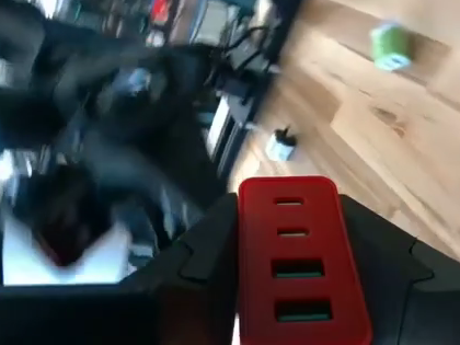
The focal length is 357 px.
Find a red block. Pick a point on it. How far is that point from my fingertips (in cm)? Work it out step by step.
Where the fingertips would meet: at (294, 213), depth ≈ 11.0 cm
Red block: at (286, 263), depth ≈ 8.0 cm
Ahead = object depth - fingertip depth = 8.0 - 11.0 = -3.0 cm
Right of the fingertips ≈ -0.5 cm
Down from the fingertips ≈ 0.6 cm
Total distance = √(ahead² + right² + down²) = √((-3.0)² + (-0.5)² + 0.6²) = 3.1 cm
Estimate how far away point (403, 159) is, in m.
0.331
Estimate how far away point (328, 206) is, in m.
0.092
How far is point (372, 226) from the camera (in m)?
0.082
